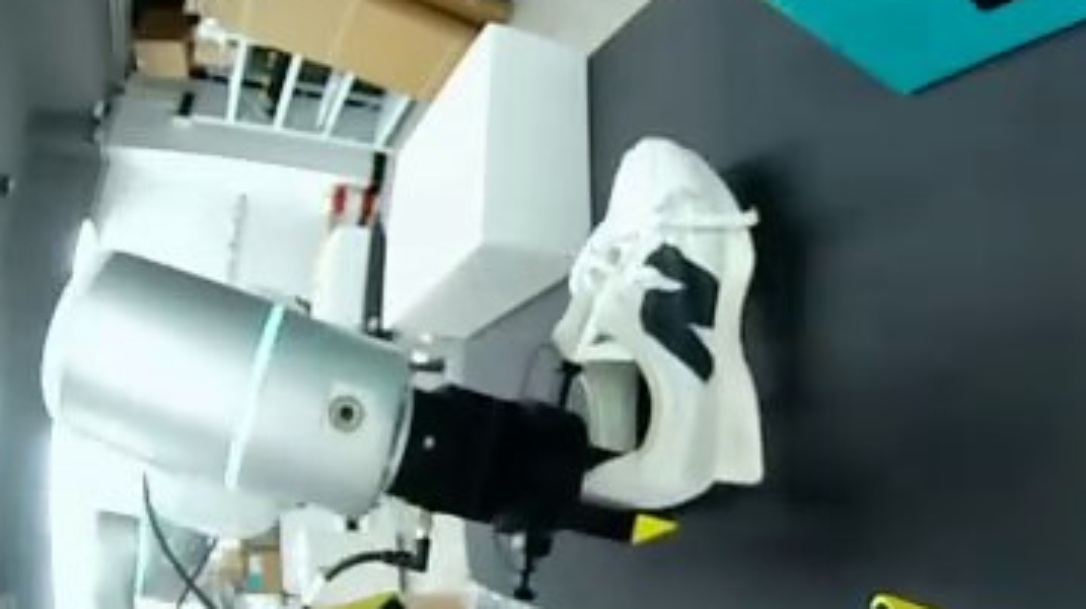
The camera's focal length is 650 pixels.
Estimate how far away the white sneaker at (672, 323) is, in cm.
45.1
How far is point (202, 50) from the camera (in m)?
3.415
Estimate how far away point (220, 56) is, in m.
3.509
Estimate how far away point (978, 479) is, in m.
0.354
